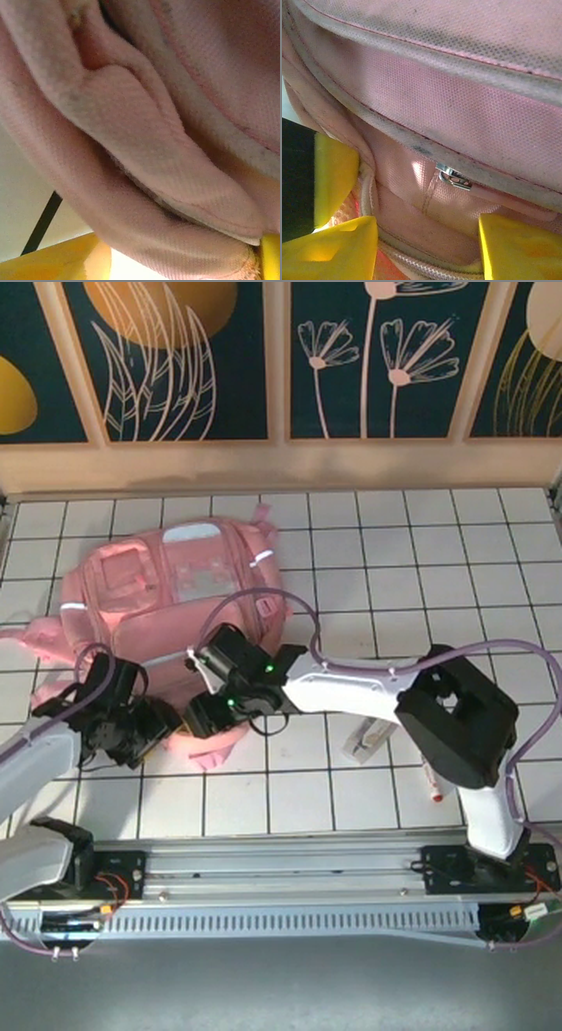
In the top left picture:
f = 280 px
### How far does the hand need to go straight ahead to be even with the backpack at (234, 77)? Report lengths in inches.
About 0.2 in along the axis.

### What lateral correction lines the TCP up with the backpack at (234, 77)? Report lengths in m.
Roughly 0.014 m to the right for the backpack at (234, 77).

